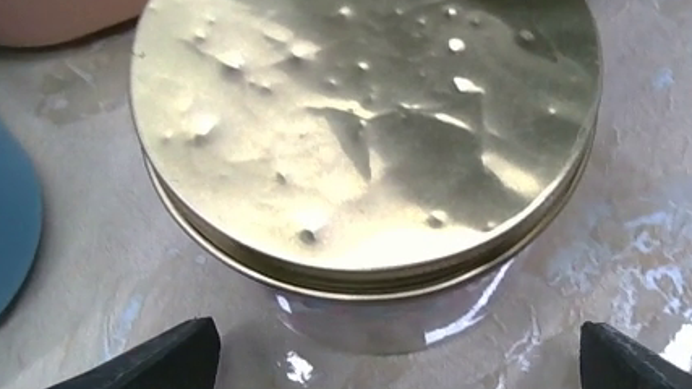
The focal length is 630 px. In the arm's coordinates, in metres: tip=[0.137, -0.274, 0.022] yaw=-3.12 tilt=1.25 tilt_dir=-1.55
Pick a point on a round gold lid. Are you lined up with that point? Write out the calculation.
Round gold lid: pixel (363, 119)
Spot straight below the gripper: (398, 341)
Error right in the picture ≈ -0.005 m
Error up in the picture ≈ 0.023 m
Picture right, in the arm's axes = (cos(yaw), sin(yaw)) = (cos(-3.12), sin(-3.12)) = (-1.000, -0.022)
Picture up, in the arm's axes = (-sin(yaw), cos(yaw)) = (0.022, -1.000)
Move = error right × picture right + error up × picture up = -0.005 × (-1.000, -0.022) + 0.023 × (0.022, -1.000) = (0.006, -0.023) m
New position = tip + move = (0.137, -0.274) + (0.006, -0.023) = (0.143, -0.297) m
Distance to move = √(0.006² + (-0.023)²) = 0.024 m
Lined up (within 0.02 m)? 0.024 ≥ 0.02, so no
